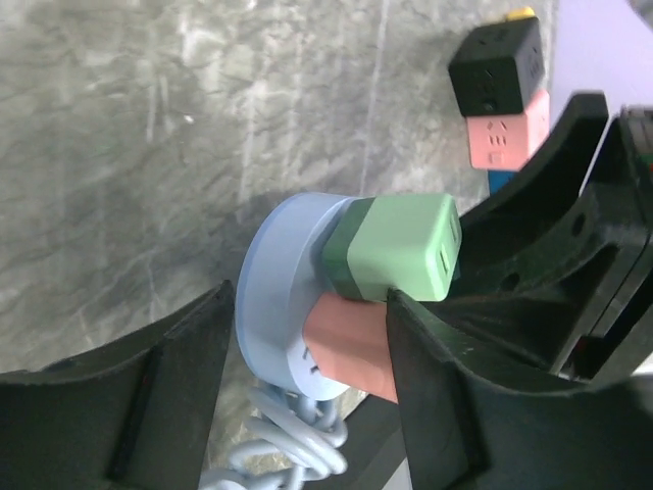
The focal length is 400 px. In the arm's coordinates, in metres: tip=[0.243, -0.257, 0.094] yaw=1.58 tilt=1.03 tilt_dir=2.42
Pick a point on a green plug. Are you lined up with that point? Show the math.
Green plug: pixel (398, 242)
Spot straight below the gripper: (286, 288)
Offset right in the picture ≈ 0.018 m
Offset up in the picture ≈ 0.021 m
Picture right, in the arm's axes = (cos(yaw), sin(yaw)) = (cos(1.58), sin(1.58)) = (-0.009, 1.000)
Picture up, in the arm's axes = (-sin(yaw), cos(yaw)) = (-1.000, -0.009)
Move = offset right × picture right + offset up × picture up = 0.018 × (-0.009, 1.000) + 0.021 × (-1.000, -0.009) = (-0.021, 0.018) m
New position = tip + move = (0.243, -0.257) + (-0.021, 0.018) = (0.222, -0.239) m
Length of the move = √((-0.021)² + 0.018²) = 0.028 m
Lined up (within 0.02 m)? 0.028 ≥ 0.02, so no
